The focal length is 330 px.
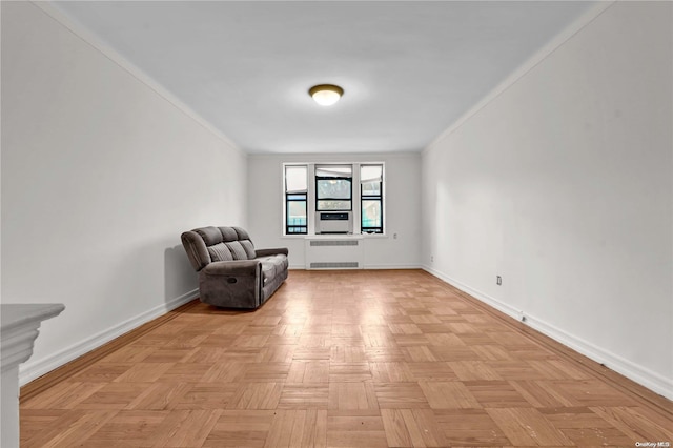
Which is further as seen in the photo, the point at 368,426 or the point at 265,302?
the point at 265,302

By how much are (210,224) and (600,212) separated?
16.0 feet

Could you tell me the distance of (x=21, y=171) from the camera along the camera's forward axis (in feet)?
6.95

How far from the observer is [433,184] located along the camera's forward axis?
6398 mm

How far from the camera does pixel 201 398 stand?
1.92 meters

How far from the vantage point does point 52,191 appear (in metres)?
2.33

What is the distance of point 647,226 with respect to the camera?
202cm

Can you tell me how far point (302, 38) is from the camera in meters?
2.80

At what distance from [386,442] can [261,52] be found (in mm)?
3124

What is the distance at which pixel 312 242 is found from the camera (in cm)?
721

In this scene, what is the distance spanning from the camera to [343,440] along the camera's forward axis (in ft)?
5.06

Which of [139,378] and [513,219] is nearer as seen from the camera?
[139,378]

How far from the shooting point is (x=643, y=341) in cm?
205

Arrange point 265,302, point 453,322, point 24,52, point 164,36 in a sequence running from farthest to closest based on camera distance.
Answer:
1. point 265,302
2. point 453,322
3. point 164,36
4. point 24,52

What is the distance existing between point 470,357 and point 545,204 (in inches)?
61.2

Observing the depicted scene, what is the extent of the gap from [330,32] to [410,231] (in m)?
5.26

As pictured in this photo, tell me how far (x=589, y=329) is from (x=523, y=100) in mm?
2221

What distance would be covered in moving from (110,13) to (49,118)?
0.91 meters

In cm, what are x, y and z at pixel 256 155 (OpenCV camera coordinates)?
(-181, -155, 733)

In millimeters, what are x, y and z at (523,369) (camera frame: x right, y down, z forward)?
(1291, 1007, 2258)

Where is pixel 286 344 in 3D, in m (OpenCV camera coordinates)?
(-0.42, 1.02, 2.77)

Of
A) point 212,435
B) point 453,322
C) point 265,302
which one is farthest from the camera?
point 265,302

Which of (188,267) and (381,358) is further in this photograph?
(188,267)
